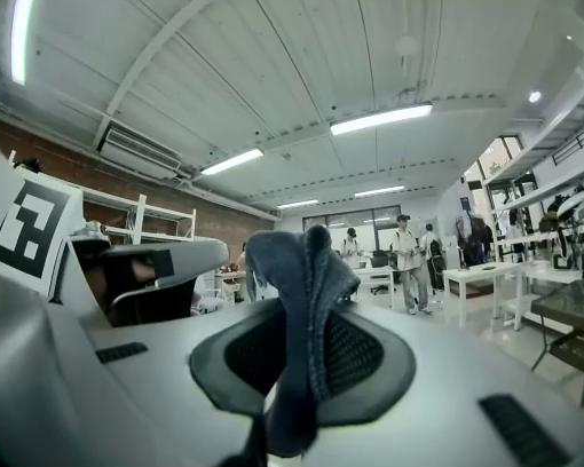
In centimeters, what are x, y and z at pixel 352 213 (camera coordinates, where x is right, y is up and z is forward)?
(193.4, 62.9, 532.0)

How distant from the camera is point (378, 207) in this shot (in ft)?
16.40

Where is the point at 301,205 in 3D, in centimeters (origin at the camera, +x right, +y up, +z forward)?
(29.6, 85.9, 522.5)

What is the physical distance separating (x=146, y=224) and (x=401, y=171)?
212.67 inches

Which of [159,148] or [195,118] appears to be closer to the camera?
[195,118]

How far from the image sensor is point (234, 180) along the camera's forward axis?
3.88 m

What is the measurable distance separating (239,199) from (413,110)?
190.66 inches

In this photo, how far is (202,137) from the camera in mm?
2301

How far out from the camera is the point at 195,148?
2.53 meters

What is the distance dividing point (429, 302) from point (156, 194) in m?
5.79

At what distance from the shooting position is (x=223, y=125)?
6.857 ft

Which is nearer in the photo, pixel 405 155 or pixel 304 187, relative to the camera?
pixel 405 155

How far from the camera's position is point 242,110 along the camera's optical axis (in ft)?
6.07

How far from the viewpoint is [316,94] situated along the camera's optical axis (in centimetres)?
161.1

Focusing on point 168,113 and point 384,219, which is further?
point 384,219

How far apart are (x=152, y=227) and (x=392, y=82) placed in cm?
440.5

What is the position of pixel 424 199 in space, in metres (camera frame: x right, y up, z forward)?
(4.036, 0.959, 4.361)

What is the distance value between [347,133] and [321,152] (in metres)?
0.66

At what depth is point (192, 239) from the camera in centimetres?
300.4

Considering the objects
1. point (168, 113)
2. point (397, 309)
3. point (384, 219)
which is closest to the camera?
point (168, 113)

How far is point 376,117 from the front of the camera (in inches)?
58.47

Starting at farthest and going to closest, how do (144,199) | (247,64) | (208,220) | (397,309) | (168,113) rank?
(208,220)
(397,309)
(144,199)
(168,113)
(247,64)

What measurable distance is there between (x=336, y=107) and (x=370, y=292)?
4.46 metres
